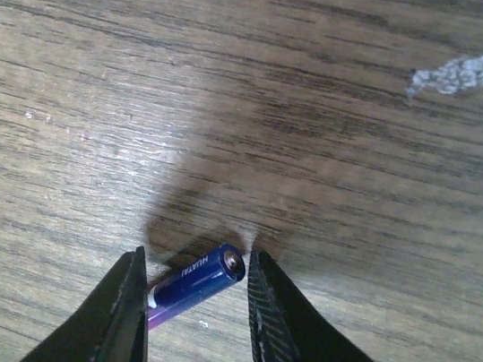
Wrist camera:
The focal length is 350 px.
- measured fingertip distance to the slim purple cylindrical battery: 6 millimetres
